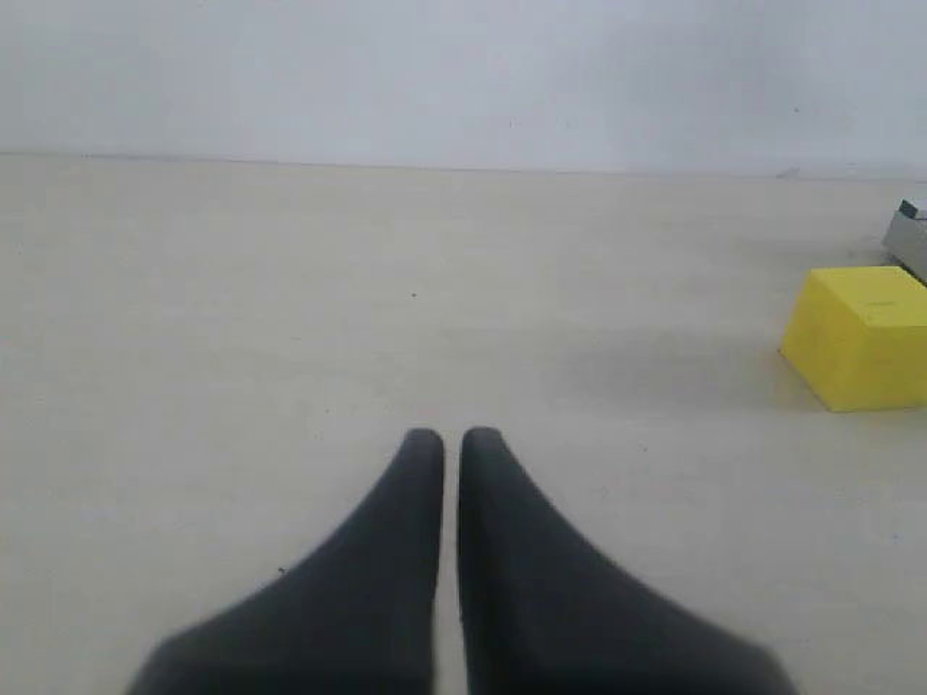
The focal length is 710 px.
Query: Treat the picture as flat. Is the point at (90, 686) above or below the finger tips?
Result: Below.
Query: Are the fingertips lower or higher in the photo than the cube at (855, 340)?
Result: Lower.
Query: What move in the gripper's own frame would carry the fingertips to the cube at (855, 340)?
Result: Right by 216 mm, down by 81 mm, forward by 266 mm.
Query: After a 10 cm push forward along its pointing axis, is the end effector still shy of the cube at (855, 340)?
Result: Yes.
